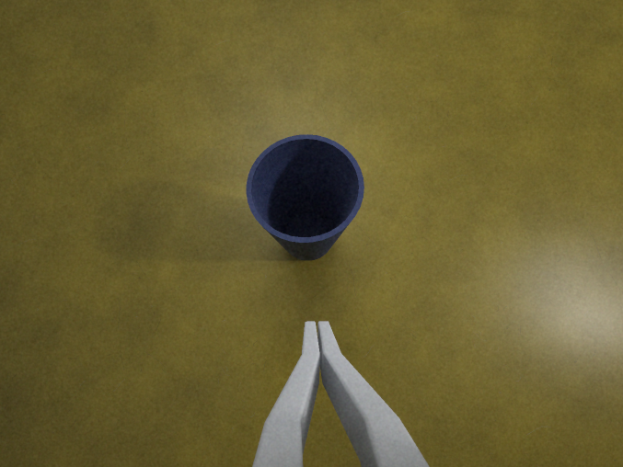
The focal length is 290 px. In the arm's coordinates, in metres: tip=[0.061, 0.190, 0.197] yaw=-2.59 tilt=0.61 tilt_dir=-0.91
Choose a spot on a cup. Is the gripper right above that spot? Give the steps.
Cup: at (305, 193)
Spot straight below the gripper: (314, 326)
Error right in the image ≈ -0.004 m
Error up in the image ≈ 0.102 m
Image right, in the arm's axes = (cos(yaw), sin(yaw)) = (cos(-2.59), sin(-2.59)) = (-0.852, -0.524)
Image up, in the arm's axes = (-sin(yaw), cos(yaw)) = (0.524, -0.852)
Move = error right · image right + error up · image up = -0.004 · (-0.852, -0.524) + 0.102 · (0.524, -0.852) = (0.057, -0.085) m
Goal = tip + move = (0.061, 0.190) + (0.057, -0.085) = (0.118, 0.105) m
Distance to move = √(0.057² + (-0.085)²) = 0.102 m
Lined up (within 0.02 m)? 0.102 ≥ 0.02, so no
